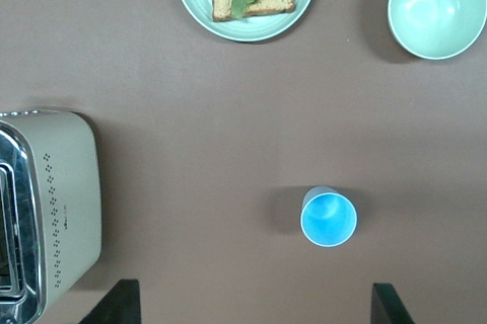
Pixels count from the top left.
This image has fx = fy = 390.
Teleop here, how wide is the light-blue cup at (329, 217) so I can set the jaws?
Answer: 8.5 cm
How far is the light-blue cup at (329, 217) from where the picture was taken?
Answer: 60.6 cm
